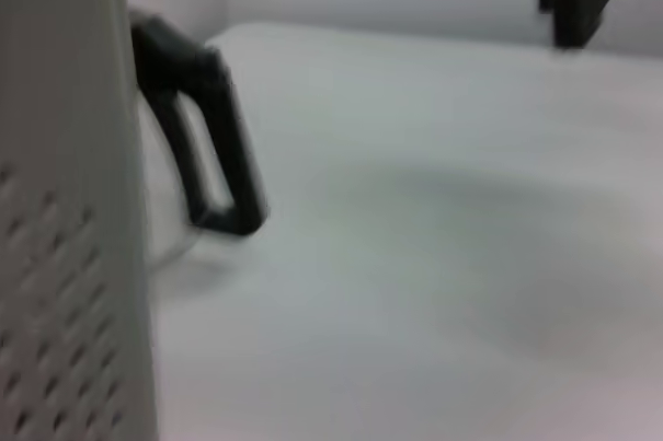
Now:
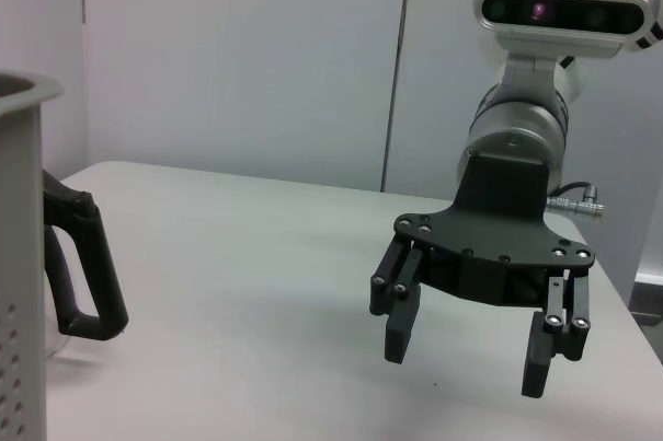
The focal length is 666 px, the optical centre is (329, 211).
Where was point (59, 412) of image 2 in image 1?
[190, 322]
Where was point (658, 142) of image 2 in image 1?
out of view
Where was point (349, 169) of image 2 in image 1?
[528, 28]
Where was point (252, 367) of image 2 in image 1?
[420, 278]
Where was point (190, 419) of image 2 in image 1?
[344, 344]
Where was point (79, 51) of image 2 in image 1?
out of view
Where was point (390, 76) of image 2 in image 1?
out of view
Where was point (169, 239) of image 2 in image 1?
[315, 112]
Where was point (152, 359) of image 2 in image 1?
[298, 260]
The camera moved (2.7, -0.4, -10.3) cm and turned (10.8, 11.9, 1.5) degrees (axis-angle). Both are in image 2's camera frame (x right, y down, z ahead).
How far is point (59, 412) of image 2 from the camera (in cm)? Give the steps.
Match in image 1: (190, 322)
Lens distortion: small
Corrected for the turn = (190, 322) rotated by (-10.8, -11.9, -1.5) degrees = (29, 477)
Shift in y = 477 - 412 = 65 px
Pixels from centre = 477 - 211 = 266 px
Depth = (focal length * move down - pixels from centre * move ahead) / shift = (666 * (-0.4) - 266 * (-10.3)) / 65 = (-266.4 - (-2739.8)) / 65 = 2473.4 / 65 = 38.1 cm
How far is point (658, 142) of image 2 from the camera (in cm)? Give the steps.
Match in image 1: out of view, so can't triangulate
Estimated depth ~ 81.6 cm
